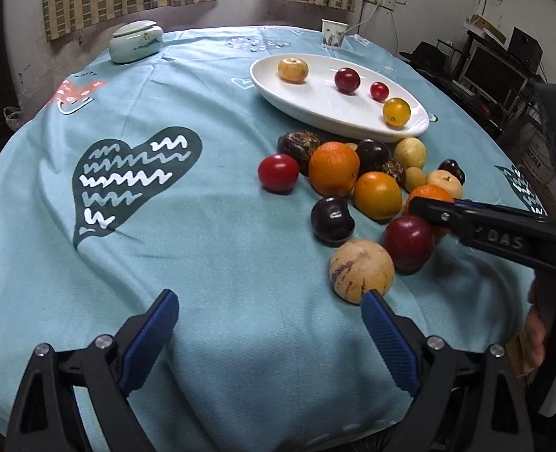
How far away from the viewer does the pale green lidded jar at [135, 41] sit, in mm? 354
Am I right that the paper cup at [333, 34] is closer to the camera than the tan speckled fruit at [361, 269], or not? nope
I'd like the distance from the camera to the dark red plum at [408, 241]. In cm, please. 14.3
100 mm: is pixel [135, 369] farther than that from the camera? nope
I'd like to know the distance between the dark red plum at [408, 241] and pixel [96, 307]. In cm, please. 20.7
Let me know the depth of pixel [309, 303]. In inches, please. 5.7
